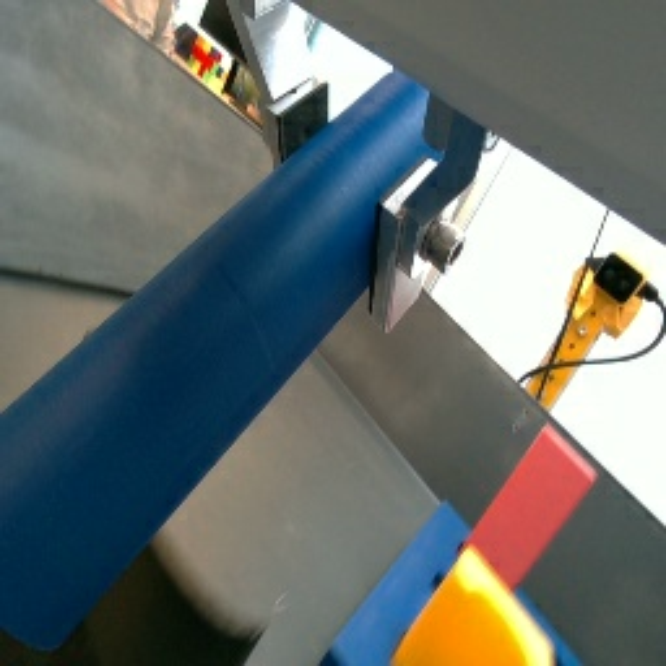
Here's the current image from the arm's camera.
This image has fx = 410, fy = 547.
Input: Which is closest to the camera between the surface at (391, 485) and the surface at (55, 492)? Reply in plain English.
Output: Between the surface at (55, 492) and the surface at (391, 485), the nearer to the camera turns out to be the surface at (55, 492).
Input: What's the length of the vector from the surface at (316, 589) to the surface at (612, 451) in centimetres? Reply in plain English.
Output: The surface at (612, 451) lies at a distance from the surface at (316, 589) of about 166.2cm.
Input: Is the separation between the surface at (534, 323) and the camera under 400cm? Answer yes or no.
Output: Yes.
Input: Which one is more in the foreground, the surface at (316, 589) or the surface at (19, 472)? Reply in plain English.
Output: In this photo, of the surface at (316, 589) and the surface at (19, 472), the one closer to the camera is the surface at (19, 472).
Input: Which sits in front relative to the camera, the surface at (612, 451) or the surface at (532, 407)? Reply in plain English.
Output: Of the surface at (612, 451) and the surface at (532, 407), the lower depth value goes to the surface at (532, 407).
Input: How distant is the surface at (534, 323) from the surface at (19, 472) in centimetres? Reply in plain English.
Output: Straight-line distance, the surface at (19, 472) to the surface at (534, 323): 179.7cm.
